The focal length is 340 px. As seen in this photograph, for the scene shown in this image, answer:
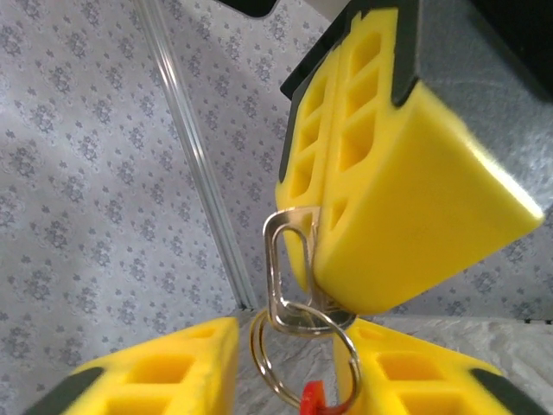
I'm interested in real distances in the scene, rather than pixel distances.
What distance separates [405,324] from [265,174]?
0.443 m

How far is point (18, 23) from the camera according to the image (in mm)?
572

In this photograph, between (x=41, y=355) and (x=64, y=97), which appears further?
(x=64, y=97)

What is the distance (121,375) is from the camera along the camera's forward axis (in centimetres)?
6.2

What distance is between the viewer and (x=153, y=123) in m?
0.784

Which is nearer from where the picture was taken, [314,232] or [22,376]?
[314,232]

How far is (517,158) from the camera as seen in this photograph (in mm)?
60

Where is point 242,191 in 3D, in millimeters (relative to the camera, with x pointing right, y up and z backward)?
(-97, 42, -859)

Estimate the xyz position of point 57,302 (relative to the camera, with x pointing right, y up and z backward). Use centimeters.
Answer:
(-37.9, -15.9, -56.9)

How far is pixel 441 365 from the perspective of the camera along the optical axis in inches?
2.54

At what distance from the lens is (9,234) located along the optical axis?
1.716ft

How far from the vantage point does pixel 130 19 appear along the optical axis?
2.505ft

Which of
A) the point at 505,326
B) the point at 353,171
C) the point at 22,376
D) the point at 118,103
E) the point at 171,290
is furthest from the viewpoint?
the point at 171,290

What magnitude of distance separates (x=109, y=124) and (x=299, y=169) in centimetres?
71.9

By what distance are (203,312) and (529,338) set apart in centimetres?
66.9

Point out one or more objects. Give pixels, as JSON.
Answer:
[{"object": "red tag", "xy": [313, 399]}, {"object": "keyring", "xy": [289, 316]}]

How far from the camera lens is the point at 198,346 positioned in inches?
2.86

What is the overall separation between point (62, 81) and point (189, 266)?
46.7cm
